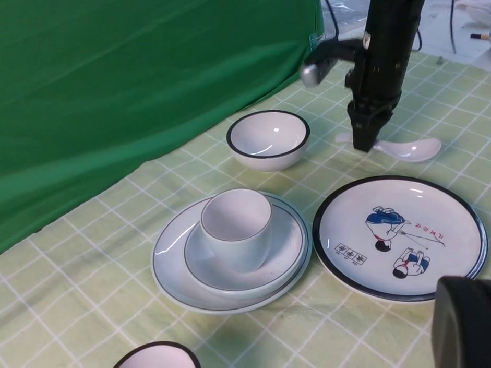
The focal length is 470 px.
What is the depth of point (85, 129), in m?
0.61
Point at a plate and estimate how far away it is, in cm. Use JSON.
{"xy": [400, 236], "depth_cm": 54.6}
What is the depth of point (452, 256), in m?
0.52
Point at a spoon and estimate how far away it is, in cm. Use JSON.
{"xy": [414, 152], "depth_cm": 65.8}
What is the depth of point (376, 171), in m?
0.65
